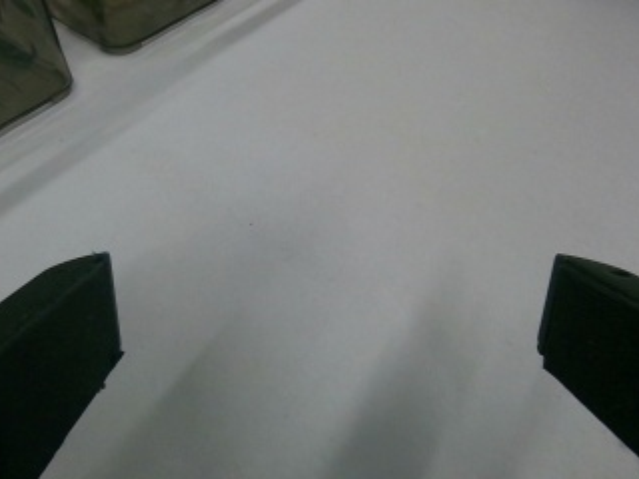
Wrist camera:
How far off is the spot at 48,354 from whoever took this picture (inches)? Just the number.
2.4
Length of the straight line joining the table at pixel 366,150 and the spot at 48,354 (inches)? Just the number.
5.3
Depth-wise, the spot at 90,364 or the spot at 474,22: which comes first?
spot at 90,364
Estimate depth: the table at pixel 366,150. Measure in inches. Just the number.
6.8
